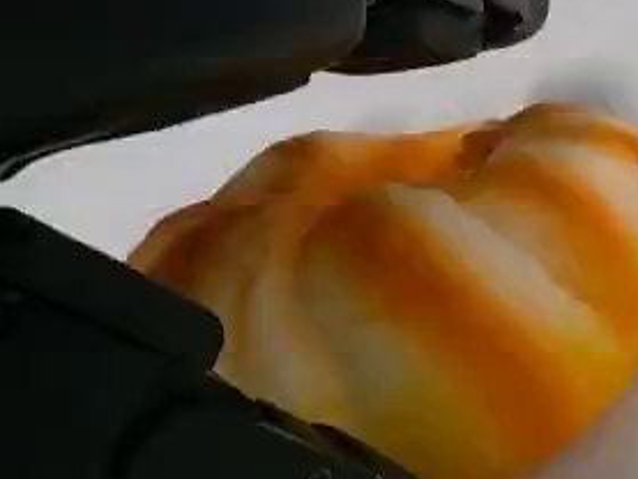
distance camera the bread at [436, 305]
In cm, please. 13.2 cm
In terms of distance from the camera, does the surface at [636, 93] exceed the surface at [636, 268]? Yes
Which one is farther, camera-wise: the surface at [500, 362] or the surface at [611, 86]? The surface at [611, 86]
the surface at [540, 185] further than 8 cm from cam Yes
What's the range from the camera to the surface at [443, 351] in cm? 13.1 cm
depth of the surface at [360, 330]
In cm, please. 13.5 cm
